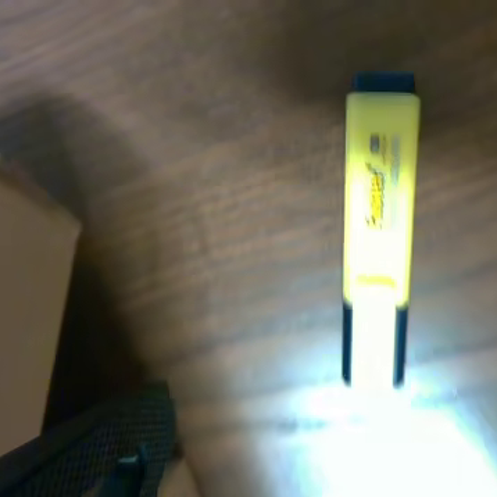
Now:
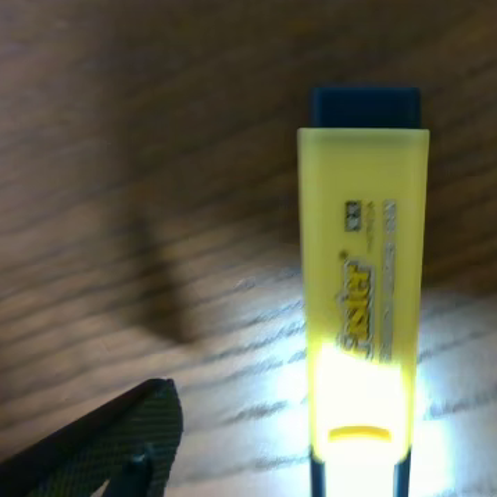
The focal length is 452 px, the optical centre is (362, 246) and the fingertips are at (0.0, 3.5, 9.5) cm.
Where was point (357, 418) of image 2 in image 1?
[375, 269]
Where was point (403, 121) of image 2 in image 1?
[405, 89]
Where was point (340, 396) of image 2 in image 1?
[365, 256]
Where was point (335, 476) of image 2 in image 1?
[359, 317]
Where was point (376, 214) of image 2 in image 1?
[388, 143]
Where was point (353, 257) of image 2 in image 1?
[374, 167]
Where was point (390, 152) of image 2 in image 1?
[397, 106]
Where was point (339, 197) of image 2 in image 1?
[367, 132]
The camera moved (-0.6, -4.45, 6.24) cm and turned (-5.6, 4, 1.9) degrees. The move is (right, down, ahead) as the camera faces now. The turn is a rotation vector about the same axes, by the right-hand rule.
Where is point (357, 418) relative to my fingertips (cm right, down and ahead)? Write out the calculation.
In image 1: (375, 269)
Lens distortion: small
Corrected for the turn = (375, 269) rotated by (5.6, -4, -1.9) degrees = (343, 225)
Parallax in y = 225 − 418 = -193 px
Pixels from centre = 225 − 246 = -21 px
Depth = (focal length × move down − pixels from centre × move ahead) ÷ parallax = (452 × (-4.45) − (-21) × 6.24) ÷ (-193) = (-2011.4 − (-131.04)) ÷ (-193) = -1880.36 ÷ (-193) = 9.7 cm
Right of the camera = (x − centre x) × depth ÷ focal length = (357 − 362) × 9.7 ÷ 452 = -0.1 cm
Down from the camera = (y − centre y) × depth ÷ focal length = (418 − 246) × 9.7 ÷ 452 = 3.7 cm
Offset = (right, down, depth) − fingertips = (-0.1, 3.7, 9.7) − (0.0, 3.5, 9.5) = (-0.1, 0.2, 0.2) cm
Would the fingertips close on that exact spot? yes
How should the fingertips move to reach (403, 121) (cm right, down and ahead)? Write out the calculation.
In image 1: (405, 89)
Lens distortion: small
Corrected for the turn = (405, 89) rotated by (5.6, -4, -1.9) degrees = (368, 37)
Parallax in y = 37 − 121 = -84 px
Pixels from centre = 37 − 246 = -209 px
Depth = (focal length × move down − pixels from centre × move ahead) ÷ parallax = (452 × (-4.45) − (-209) × 6.24) ÷ (-84) = (-2011.4 − (-1304.16)) ÷ (-84) = -707.24 ÷ (-84) = 8.4 cm
Right of the camera = (x − centre x) × depth ÷ focal length = (403 − 362) × 8.4 ÷ 452 = 0.8 cm
Down from the camera = (y − centre y) × depth ÷ focal length = (121 − 246) × 8.4 ÷ 452 = -2.3 cm
Offset = (right, down, depth) − fingertips = (0.8, -2.3, 8.4) − (0.0, 3.5, 9.5) = (0.8, -5.8, -1.1) cm
Would the fingertips close on that exact spot? no
